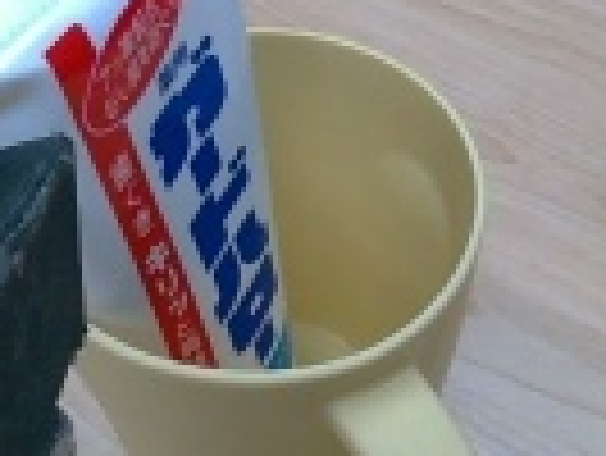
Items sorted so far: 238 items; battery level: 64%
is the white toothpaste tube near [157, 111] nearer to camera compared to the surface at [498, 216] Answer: Yes
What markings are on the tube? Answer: It has large blue lettering, a red stripe with white writing, and a red oval label.
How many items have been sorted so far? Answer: 238 items
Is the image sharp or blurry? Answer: Somewhat blurry and low resolution
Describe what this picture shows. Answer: A white tube with blue and red printing stands in a pale yellow mug on a light wood-grain surface, with a dark object at the left edge.
